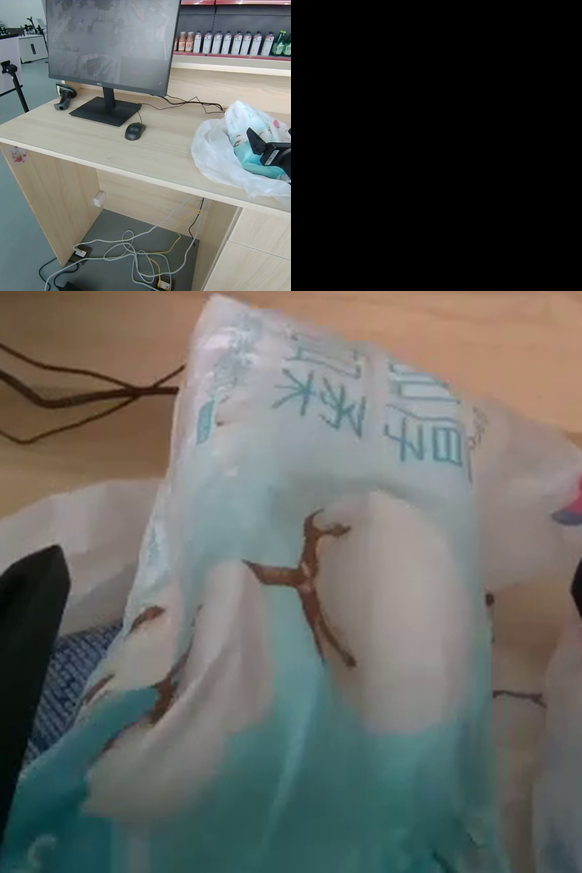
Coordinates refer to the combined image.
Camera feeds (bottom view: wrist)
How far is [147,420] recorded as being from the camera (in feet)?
1.676

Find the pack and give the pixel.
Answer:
(322, 643)

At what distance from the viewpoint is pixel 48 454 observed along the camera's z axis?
0.487 metres

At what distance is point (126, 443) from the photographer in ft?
1.605

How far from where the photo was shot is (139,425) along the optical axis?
0.510m
